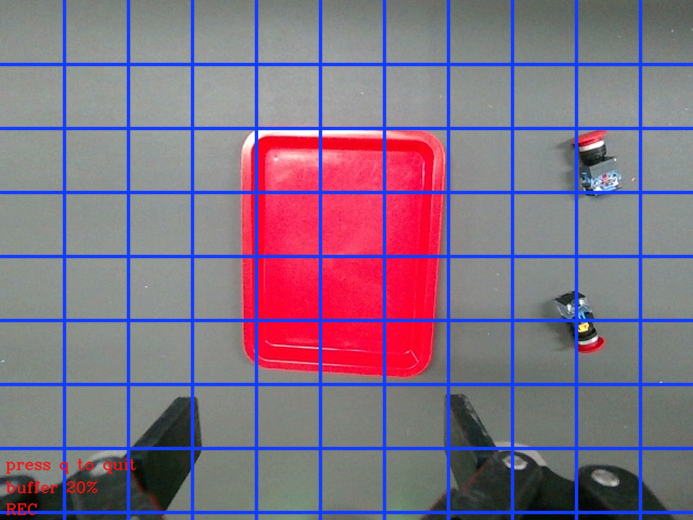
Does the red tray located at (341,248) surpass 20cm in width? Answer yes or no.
yes
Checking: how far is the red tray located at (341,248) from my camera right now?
~58.9cm
